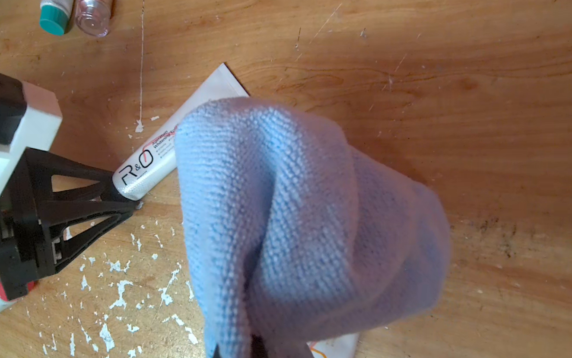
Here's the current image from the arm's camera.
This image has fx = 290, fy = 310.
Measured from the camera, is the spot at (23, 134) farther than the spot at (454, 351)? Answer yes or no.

No.

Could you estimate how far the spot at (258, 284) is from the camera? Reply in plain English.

7.6 cm or so.

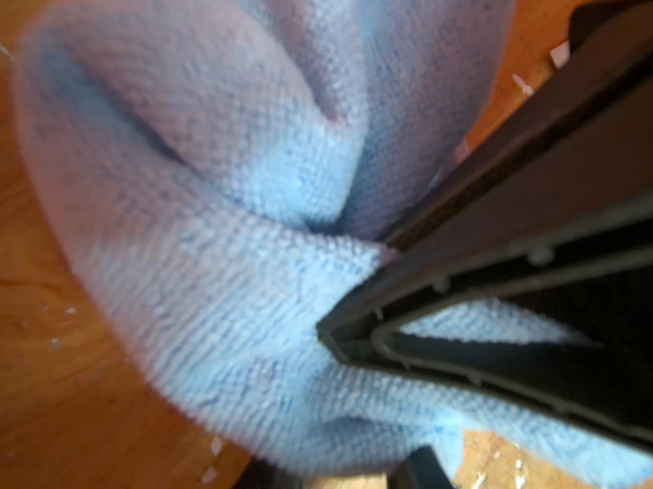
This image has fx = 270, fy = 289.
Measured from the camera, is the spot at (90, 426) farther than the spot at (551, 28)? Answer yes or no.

No.

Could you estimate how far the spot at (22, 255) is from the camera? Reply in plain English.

8.4 cm or so.

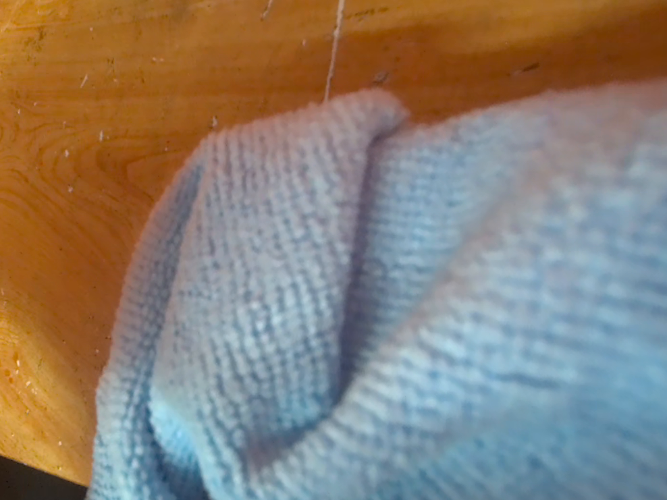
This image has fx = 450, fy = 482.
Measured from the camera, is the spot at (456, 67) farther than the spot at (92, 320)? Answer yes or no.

No.

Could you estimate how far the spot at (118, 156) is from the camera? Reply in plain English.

17.3 cm or so.

